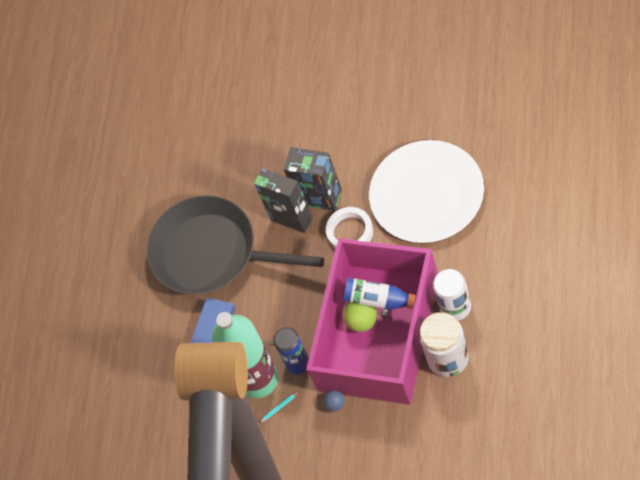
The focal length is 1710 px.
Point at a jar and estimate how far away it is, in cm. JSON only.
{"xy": [444, 344], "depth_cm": 340.2}
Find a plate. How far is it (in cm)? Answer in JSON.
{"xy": [426, 191], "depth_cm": 372.5}
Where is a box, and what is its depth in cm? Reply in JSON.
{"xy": [283, 200], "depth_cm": 362.0}
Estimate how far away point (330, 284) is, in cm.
353.7
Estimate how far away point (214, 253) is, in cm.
375.2
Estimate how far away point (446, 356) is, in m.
3.427
